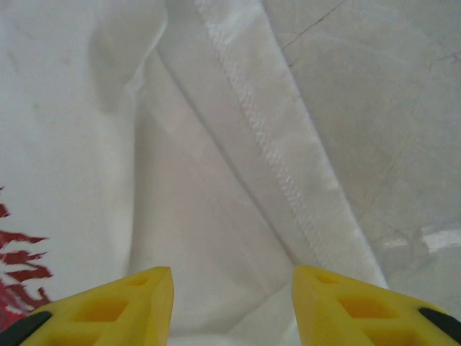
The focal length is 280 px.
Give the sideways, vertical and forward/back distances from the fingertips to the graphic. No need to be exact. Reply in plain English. Getting the fingertips onto the graphic requires moving 162 mm left, 111 mm down and 81 mm forward.
